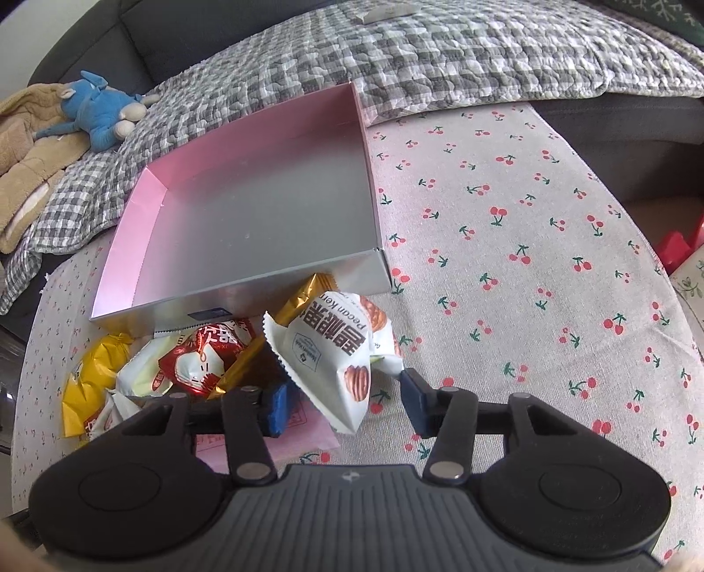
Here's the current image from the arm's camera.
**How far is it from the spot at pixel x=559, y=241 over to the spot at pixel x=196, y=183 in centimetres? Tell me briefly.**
My estimate is 35.1 centimetres.

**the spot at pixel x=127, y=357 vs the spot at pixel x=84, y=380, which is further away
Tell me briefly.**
The spot at pixel x=127, y=357 sits farther back.

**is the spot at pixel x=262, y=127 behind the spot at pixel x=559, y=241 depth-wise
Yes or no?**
Yes.

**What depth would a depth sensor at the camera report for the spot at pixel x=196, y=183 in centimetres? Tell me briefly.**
Maybe 32.0 centimetres.

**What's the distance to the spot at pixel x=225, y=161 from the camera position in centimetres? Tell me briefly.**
Close to 31.6 centimetres.

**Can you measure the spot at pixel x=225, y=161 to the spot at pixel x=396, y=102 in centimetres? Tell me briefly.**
roughly 18.9 centimetres

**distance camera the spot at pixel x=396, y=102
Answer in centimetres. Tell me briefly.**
It's roughly 27.4 centimetres from the lens.

